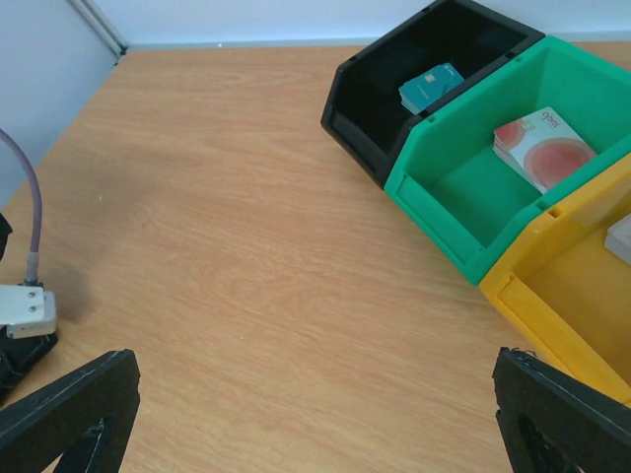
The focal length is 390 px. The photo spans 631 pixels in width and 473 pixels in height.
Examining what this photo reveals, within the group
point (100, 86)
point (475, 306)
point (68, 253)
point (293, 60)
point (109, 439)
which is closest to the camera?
point (109, 439)

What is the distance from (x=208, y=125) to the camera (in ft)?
1.772

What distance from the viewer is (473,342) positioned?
298 millimetres

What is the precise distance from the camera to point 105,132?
619mm

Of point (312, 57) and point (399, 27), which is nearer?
point (399, 27)

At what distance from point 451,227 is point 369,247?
0.085 meters

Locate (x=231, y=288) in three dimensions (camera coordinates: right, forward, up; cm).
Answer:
(-8.3, 39.4, -5.5)

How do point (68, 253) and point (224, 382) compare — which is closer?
point (224, 382)

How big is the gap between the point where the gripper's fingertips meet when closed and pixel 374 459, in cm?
23.1

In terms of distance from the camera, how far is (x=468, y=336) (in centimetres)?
30.1

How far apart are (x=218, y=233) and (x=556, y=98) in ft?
1.165

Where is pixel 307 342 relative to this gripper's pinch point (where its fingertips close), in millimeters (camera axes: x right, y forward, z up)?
(-6, 245, -62)

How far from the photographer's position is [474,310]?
1.013 ft

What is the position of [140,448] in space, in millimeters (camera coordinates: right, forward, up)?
(-153, 341, -191)

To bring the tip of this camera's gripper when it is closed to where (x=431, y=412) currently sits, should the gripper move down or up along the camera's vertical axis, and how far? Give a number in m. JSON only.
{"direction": "down", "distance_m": 0.098}

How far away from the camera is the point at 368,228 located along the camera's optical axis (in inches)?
14.85

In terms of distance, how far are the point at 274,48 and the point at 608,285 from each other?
0.515 m

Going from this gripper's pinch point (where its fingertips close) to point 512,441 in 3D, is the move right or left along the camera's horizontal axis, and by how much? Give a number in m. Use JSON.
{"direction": "right", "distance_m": 0.043}

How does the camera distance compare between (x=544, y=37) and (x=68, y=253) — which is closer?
(x=544, y=37)

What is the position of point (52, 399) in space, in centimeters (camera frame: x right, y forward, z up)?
(-4.6, 6.8, -3.0)

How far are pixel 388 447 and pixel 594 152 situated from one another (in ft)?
0.939

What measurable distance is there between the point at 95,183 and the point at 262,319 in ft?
1.197

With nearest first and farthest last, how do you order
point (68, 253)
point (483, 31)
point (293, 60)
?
point (483, 31), point (68, 253), point (293, 60)

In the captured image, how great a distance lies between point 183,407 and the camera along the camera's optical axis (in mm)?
347

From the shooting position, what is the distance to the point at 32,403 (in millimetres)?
67

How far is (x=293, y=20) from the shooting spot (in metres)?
0.559

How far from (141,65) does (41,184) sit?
0.270m
